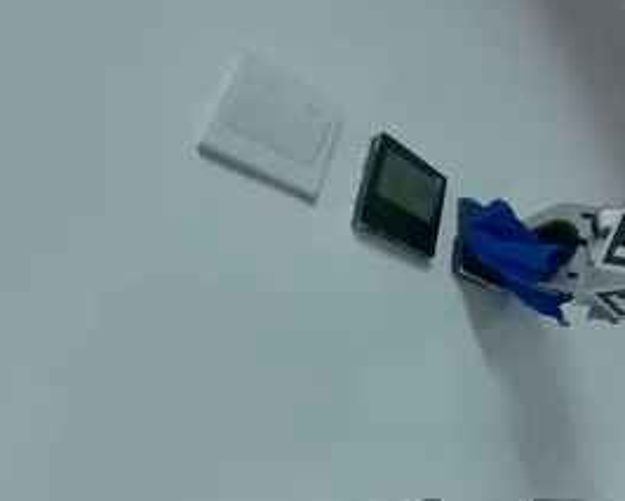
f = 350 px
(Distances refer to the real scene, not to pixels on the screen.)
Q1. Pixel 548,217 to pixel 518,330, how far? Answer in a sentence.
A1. Between pixel 548,217 and pixel 518,330, the distance is 15.3 centimeters.

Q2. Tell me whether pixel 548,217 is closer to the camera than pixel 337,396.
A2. nope

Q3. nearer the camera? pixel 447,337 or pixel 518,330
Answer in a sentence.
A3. Of pixel 447,337 and pixel 518,330, the one in front from the camera's view is pixel 447,337.

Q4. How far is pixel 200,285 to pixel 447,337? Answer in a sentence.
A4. The 3D distance between pixel 200,285 and pixel 447,337 comes to 21.9 centimeters.

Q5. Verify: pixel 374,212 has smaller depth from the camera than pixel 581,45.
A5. yep

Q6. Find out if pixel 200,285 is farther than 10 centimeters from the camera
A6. yep

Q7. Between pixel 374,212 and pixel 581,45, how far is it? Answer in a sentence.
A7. Measured in 3D, the distance from pixel 581,45 to pixel 374,212 is 83.4 centimeters.

